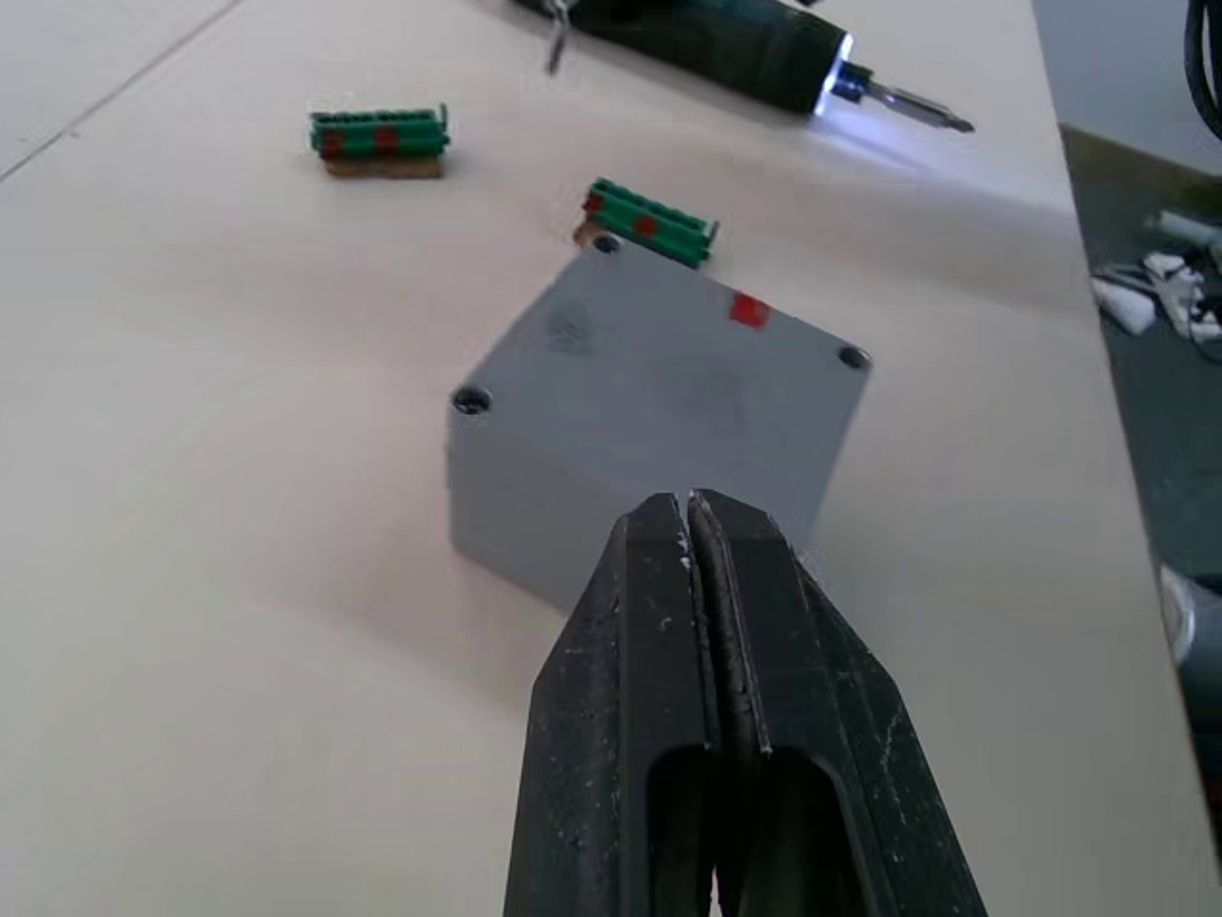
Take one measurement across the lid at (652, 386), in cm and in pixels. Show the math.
Real size ≈ 6.9 cm
Opposite edges: (512, 329), (833, 461)
Size in the image = √((833 − 512)² + (461 − 329)²) = 347 px
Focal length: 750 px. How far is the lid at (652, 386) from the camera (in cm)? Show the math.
Depth = focal length × real size ÷ size in the image = 750 × 6.9 ÷ 347 = 14.9 cm
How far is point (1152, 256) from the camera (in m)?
1.350
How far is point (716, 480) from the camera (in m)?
0.139
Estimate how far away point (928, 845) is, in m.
0.055
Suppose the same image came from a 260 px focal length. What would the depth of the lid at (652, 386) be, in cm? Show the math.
Depth = focal length × real size ÷ size in the image = 260 × 6.9 ÷ 347 = 5.2 cm
